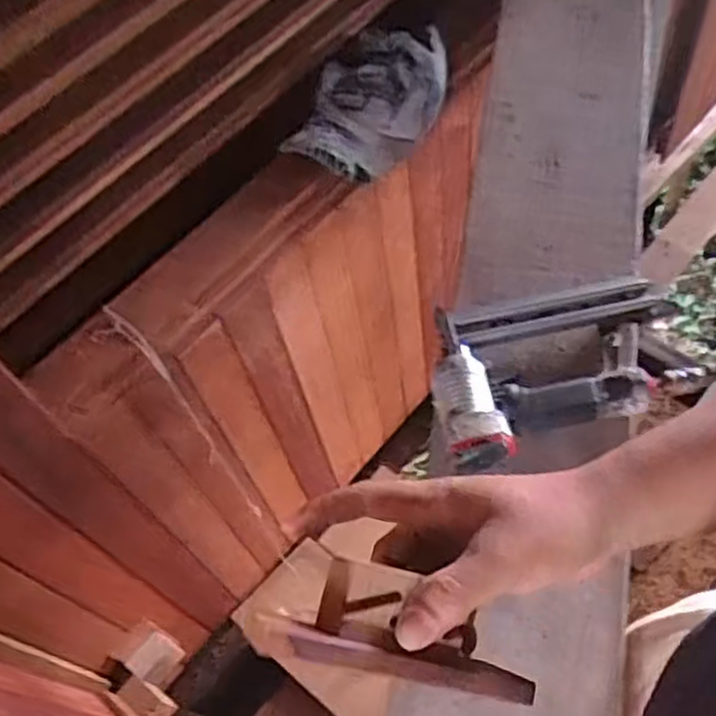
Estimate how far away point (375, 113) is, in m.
0.91
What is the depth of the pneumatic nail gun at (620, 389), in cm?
72.4
